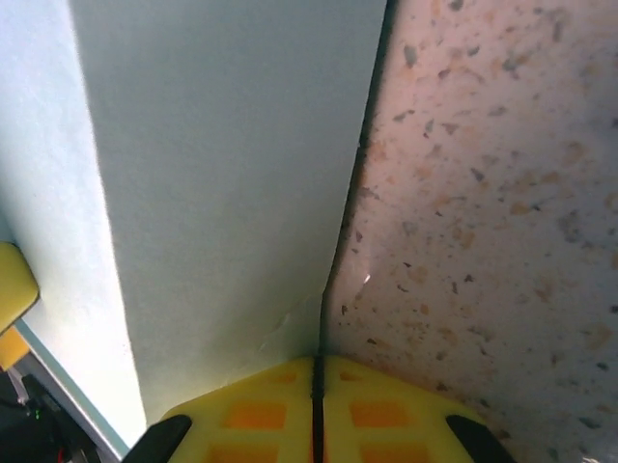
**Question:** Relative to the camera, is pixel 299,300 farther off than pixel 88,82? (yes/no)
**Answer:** yes

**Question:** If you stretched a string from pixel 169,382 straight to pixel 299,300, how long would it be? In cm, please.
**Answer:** 2.9

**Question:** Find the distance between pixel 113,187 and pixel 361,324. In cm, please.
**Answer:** 5.7

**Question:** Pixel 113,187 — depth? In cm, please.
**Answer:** 4.4

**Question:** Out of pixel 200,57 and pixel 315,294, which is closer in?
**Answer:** pixel 200,57

